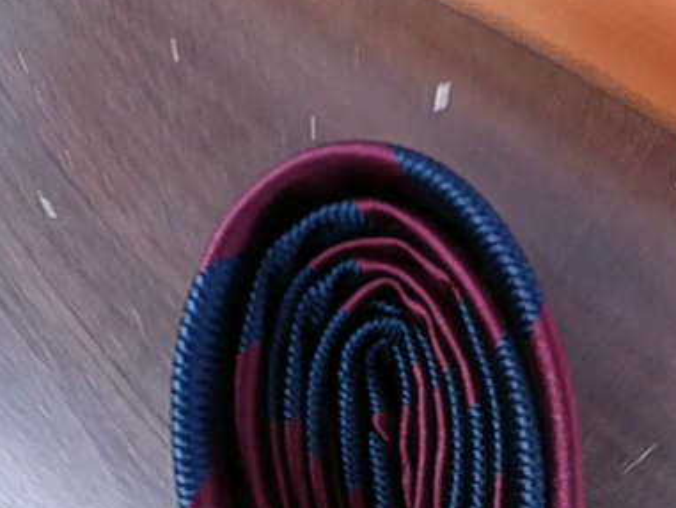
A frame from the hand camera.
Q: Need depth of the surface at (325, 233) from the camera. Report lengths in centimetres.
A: Around 8.4 cm.
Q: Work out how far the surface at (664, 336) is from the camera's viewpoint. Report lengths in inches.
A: Maybe 5.4 in.
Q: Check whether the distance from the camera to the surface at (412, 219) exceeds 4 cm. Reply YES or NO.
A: YES
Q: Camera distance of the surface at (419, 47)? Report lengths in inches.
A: The surface at (419, 47) sits about 6.6 in away.
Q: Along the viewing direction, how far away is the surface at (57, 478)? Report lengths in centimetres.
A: Roughly 13.4 cm.
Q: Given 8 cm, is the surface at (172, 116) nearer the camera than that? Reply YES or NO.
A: NO
